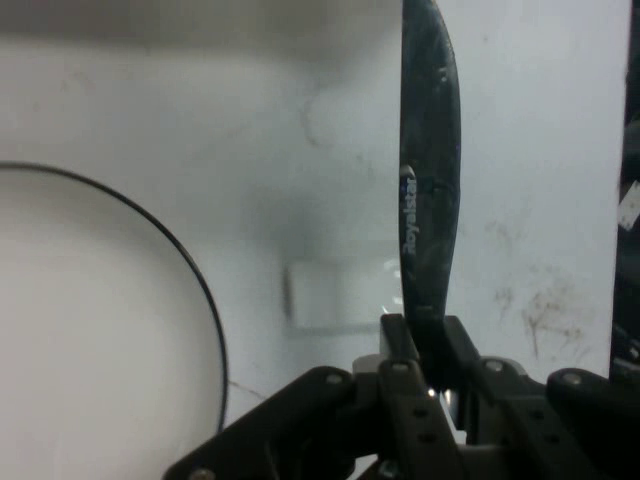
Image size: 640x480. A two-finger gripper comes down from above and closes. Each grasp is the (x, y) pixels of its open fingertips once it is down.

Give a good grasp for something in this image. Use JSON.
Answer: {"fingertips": [[189, 314], [245, 293]]}

